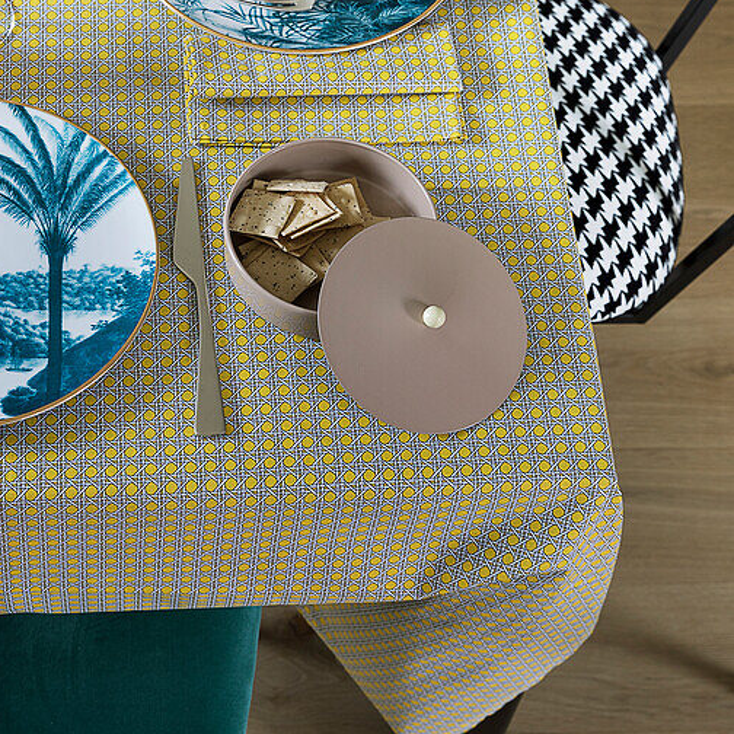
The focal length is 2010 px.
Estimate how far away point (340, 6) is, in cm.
150.6
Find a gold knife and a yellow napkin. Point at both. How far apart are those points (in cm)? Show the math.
Gold knife: pixel (204, 309), depth ≈ 138.5 cm
Yellow napkin: pixel (325, 92), depth ≈ 147.9 cm
Offset across the image ≈ 18.1 cm
Depth offset = 147.9 - 138.5 = 9.4 cm
Total distance = sqrt(offset across the image^2 + depth offset^2) = sqrt(18.1^2 + 9.4^2) = 20.4 cm
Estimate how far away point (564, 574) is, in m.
1.374
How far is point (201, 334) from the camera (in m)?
1.380
